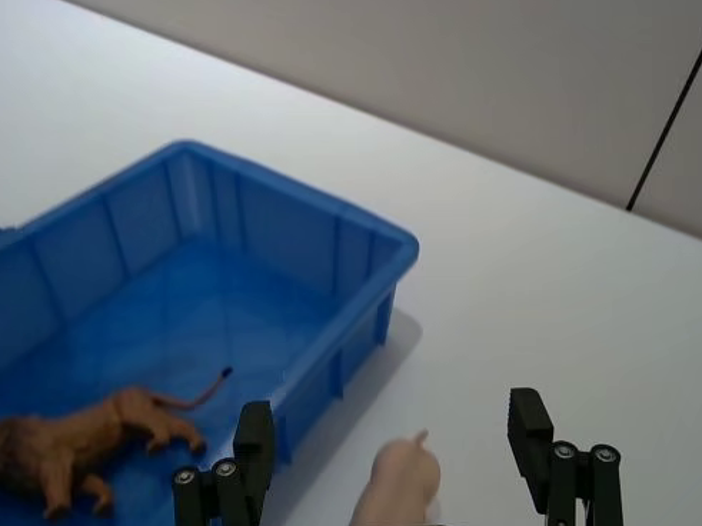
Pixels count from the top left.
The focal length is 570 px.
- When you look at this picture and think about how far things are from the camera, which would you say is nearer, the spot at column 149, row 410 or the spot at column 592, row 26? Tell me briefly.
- The spot at column 149, row 410, I think.
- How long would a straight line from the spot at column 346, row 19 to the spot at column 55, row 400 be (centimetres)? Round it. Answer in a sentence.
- That's roughly 41cm.
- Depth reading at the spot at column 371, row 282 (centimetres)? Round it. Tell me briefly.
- Approximately 29cm.
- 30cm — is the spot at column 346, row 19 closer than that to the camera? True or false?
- false
